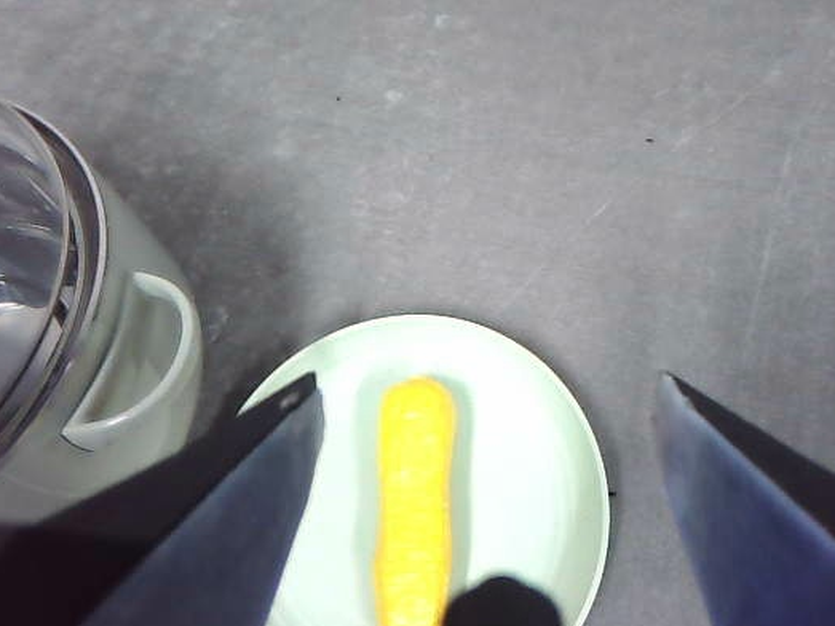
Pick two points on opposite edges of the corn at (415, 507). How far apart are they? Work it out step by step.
Actual size ~ 3.4 cm
Edge pixels: (378, 506), (450, 508)
Size in pixels = sqrt((450 - 378)**2 + (508 - 506)**2) = 72 px
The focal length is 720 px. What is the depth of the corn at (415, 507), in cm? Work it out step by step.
Distance from the camera = focal length * actual size / size in pixels = 720 * 3.4 / 72 = 34.0 cm
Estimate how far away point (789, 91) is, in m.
0.525
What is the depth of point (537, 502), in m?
0.372
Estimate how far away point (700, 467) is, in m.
0.109
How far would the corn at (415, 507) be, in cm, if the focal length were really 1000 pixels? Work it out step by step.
Distance from the camera = focal length * actual size / size in pixels = 1000 * 3.4 / 72 = 47.2 cm
